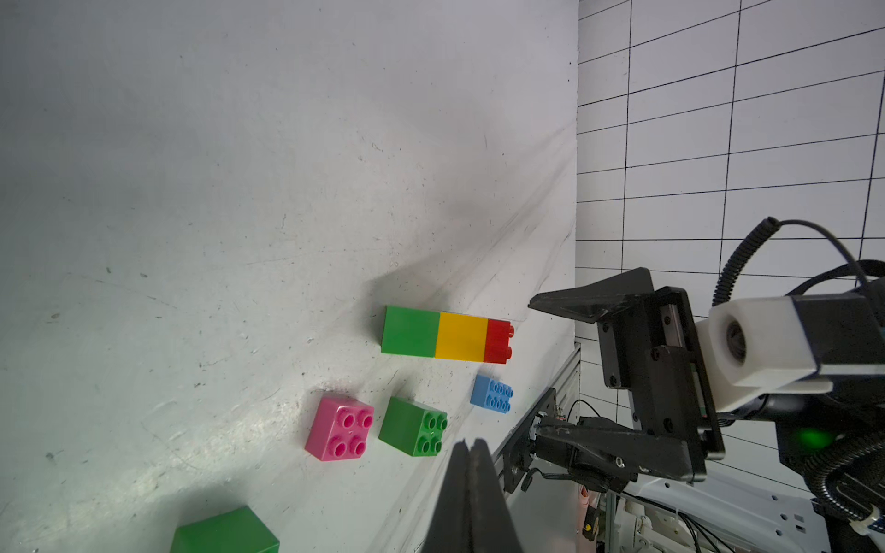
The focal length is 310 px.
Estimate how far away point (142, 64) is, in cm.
13.1
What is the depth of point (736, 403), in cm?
17.8
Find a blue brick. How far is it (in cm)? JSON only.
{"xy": [493, 394], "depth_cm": 36.8}
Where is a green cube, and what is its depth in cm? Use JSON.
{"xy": [232, 532], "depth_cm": 15.3}
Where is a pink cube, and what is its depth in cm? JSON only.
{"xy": [345, 417], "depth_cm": 20.2}
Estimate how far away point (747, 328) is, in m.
0.143
